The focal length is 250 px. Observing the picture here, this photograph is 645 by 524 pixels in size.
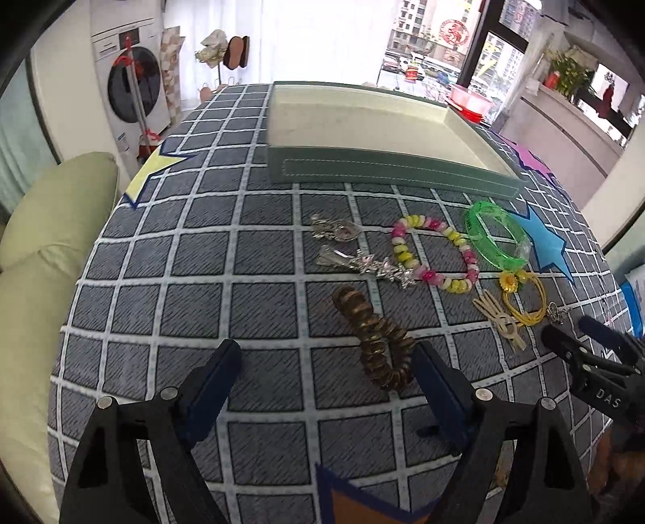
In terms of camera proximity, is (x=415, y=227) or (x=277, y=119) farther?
(x=277, y=119)

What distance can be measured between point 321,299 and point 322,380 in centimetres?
4.5

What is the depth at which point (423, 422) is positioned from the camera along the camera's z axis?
10.7 centimetres

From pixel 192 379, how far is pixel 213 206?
0.440 ft

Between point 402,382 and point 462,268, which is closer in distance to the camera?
point 402,382

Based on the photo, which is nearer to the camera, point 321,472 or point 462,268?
point 321,472

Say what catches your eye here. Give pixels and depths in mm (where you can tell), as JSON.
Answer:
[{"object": "green bangle", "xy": [496, 236]}, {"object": "brown bead bracelet", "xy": [375, 339]}, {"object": "washing machine", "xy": [149, 79]}, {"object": "yellow flower hair tie", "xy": [524, 296]}, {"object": "cushion", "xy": [36, 258]}, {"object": "beige clip", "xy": [502, 321], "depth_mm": 143}]

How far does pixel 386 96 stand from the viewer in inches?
11.62

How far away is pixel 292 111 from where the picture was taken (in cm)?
26.7

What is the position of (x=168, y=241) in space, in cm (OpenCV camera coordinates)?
(-11.0, -2.4, 14.8)

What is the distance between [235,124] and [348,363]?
0.926 feet

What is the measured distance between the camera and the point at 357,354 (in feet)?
0.409

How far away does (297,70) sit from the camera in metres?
1.272

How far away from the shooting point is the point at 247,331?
12.5 centimetres

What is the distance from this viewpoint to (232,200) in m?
0.173

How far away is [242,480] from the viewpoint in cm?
8.3

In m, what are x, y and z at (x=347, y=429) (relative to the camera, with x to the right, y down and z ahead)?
(0.011, 0.074, 0.103)
